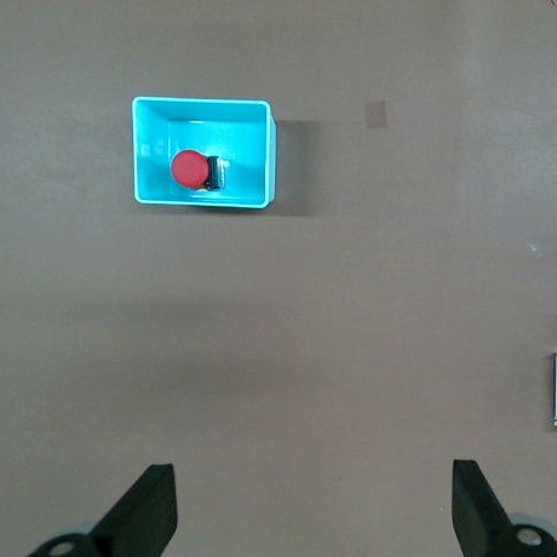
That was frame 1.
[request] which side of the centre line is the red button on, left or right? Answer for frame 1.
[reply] left
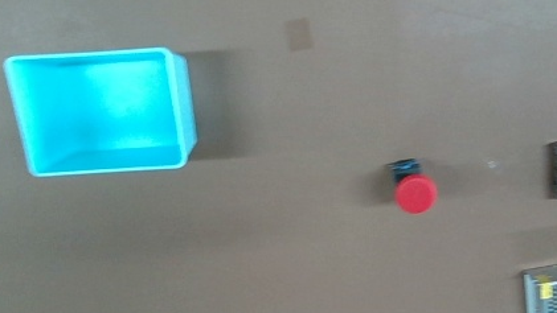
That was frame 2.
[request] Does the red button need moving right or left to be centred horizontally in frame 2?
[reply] left
